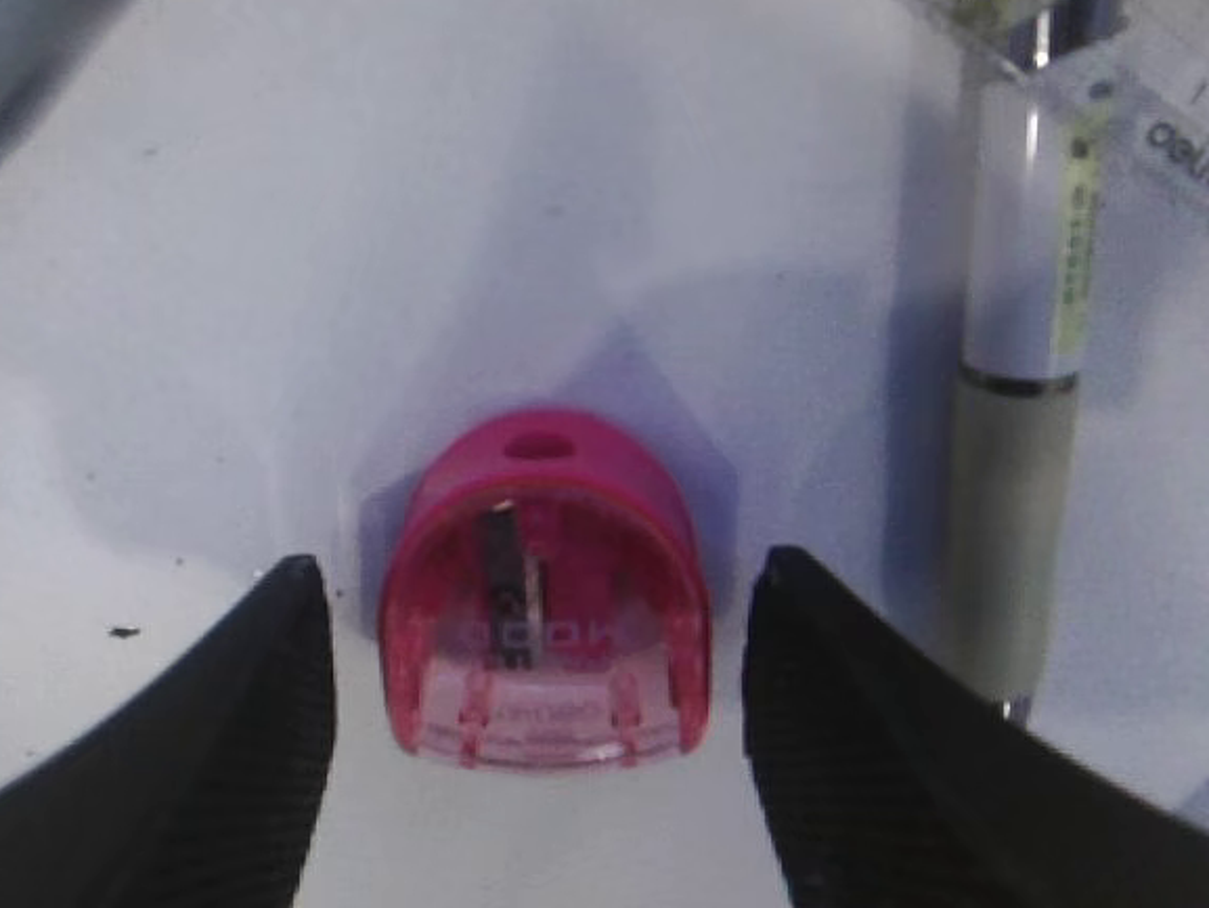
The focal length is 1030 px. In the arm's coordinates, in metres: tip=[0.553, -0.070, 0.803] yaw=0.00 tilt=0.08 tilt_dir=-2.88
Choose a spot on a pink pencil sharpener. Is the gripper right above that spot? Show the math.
Pink pencil sharpener: at (545, 609)
Where the gripper would land: (532, 580)
Offset right in the picture: about 0.002 m
Offset up in the picture: about 0.003 m
Picture right, in the arm's axes = (cos(yaw), sin(yaw)) = (cos(0.00), sin(0.00)) = (1.000, 0.000)
Picture up, in the arm's axes = (-sin(yaw), cos(yaw)) = (0.000, 1.000)
Move = offset right * picture right + offset up * picture up = 0.002 * (1.000, 0.000) + 0.003 * (0.000, 1.000) = (0.002, 0.003) m
Target = tip + move = (0.553, -0.070) + (0.002, 0.003) = (0.555, -0.067) m
Length of the move = sqrt(0.002^2 + 0.003^2) = 0.004 m
Lined up (within 0.02 m)? 0.004 < 0.02, so yes
